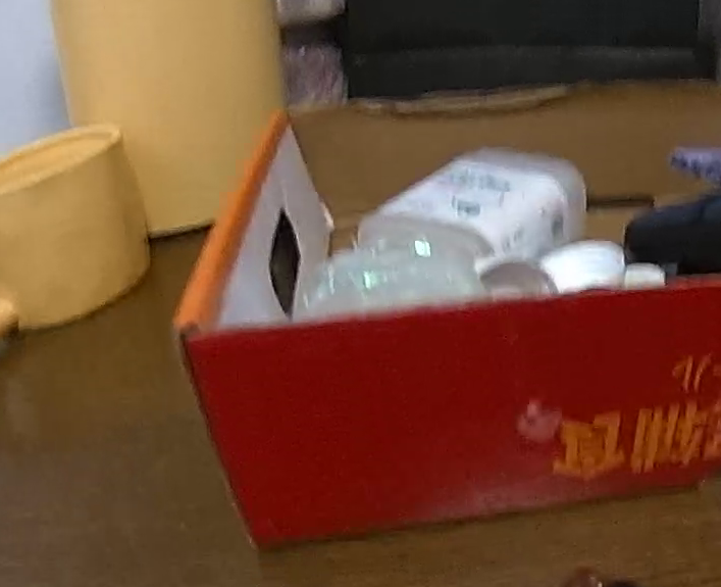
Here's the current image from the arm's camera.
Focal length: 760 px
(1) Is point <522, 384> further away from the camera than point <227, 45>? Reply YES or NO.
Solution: NO
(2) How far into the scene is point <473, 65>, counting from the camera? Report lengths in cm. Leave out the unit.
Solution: 53.9
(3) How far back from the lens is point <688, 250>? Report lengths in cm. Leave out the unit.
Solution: 26.8
